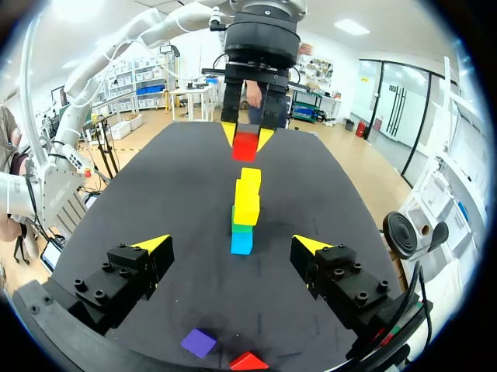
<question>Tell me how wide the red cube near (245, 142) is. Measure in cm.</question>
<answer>3.2 cm.</answer>
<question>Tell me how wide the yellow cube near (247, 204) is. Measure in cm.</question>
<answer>3.1 cm.</answer>
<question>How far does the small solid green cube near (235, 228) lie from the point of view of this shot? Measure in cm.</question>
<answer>23.1 cm.</answer>
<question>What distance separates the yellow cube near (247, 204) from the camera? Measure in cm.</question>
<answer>20.3 cm.</answer>
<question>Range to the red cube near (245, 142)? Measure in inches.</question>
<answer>8.5 in.</answer>
